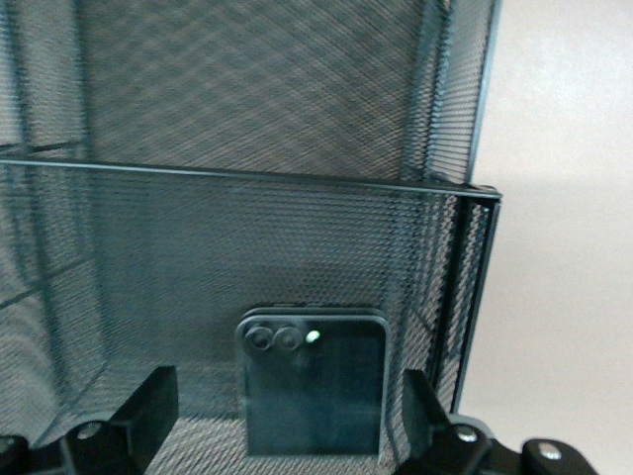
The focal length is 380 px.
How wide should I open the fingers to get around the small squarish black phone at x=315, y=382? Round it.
0.07 metres
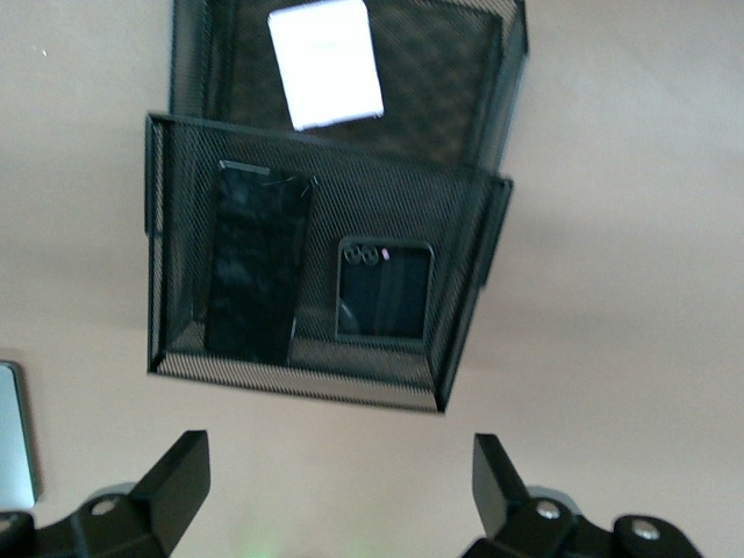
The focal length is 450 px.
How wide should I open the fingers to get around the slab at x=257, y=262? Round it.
0.07 metres
